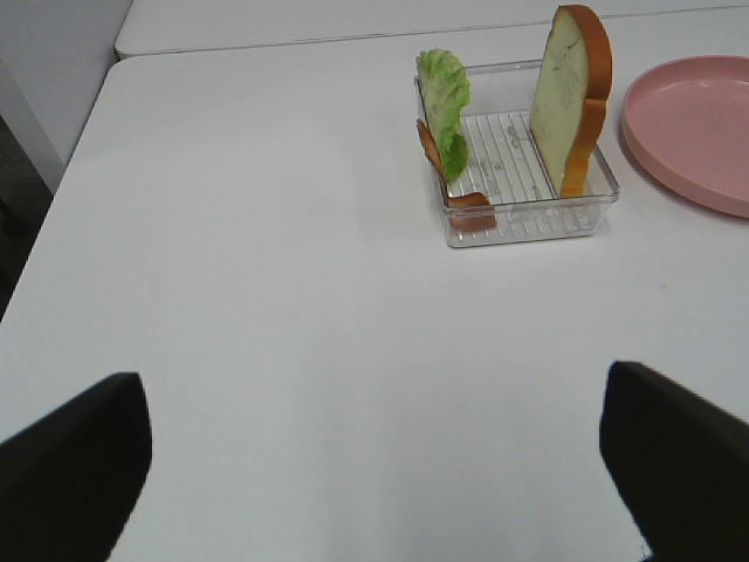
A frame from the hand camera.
Please estimate how far the lettuce located at 446,87 lies ahead of the gripper tips along its pointing axis. In mm, please.
397

What's the left-right and up-down distance between where the gripper is pointing and the lettuce located at 446,87 in mm?
67 right, 32 up

